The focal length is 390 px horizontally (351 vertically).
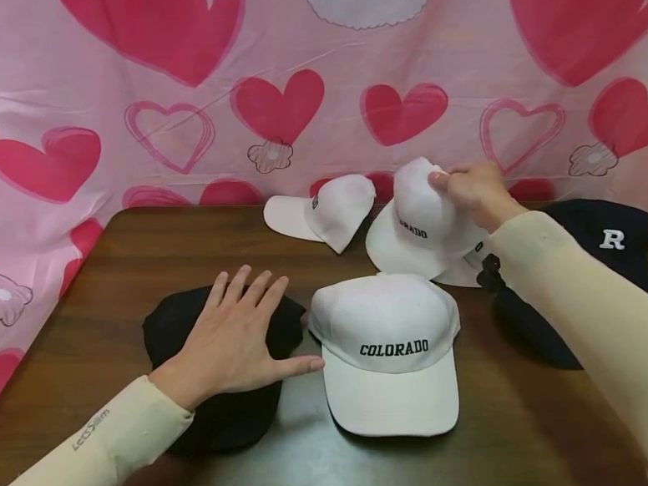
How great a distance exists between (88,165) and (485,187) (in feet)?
1.96

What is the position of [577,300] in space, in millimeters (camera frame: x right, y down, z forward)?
(227, 57, 344)

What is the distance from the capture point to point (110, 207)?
74.9cm

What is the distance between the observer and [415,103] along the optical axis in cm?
68.8

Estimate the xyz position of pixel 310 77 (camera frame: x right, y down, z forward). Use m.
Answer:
(-0.022, -0.303, 0.635)

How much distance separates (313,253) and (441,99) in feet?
1.24

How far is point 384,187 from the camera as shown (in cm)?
75.7

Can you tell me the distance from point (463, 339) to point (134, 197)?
0.67 meters

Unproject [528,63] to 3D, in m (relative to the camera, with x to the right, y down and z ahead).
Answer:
(0.323, -0.315, 0.606)

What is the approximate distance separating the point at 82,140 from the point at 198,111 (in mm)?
184

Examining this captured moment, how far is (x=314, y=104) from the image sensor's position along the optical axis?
673 millimetres

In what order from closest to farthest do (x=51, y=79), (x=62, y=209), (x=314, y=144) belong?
1. (x=51, y=79)
2. (x=62, y=209)
3. (x=314, y=144)

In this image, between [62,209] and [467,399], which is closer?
[467,399]

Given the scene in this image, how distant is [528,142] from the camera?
70.6 centimetres

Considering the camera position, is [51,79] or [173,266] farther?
[173,266]

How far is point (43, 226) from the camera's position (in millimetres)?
598

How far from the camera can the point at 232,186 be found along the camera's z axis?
79.8 centimetres

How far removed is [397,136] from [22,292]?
65.6cm

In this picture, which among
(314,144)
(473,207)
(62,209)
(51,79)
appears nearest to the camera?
(473,207)

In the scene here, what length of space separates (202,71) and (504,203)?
490mm

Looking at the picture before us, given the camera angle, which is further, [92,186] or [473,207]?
[92,186]

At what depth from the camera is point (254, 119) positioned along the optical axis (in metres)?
0.68

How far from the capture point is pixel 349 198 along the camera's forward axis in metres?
0.69
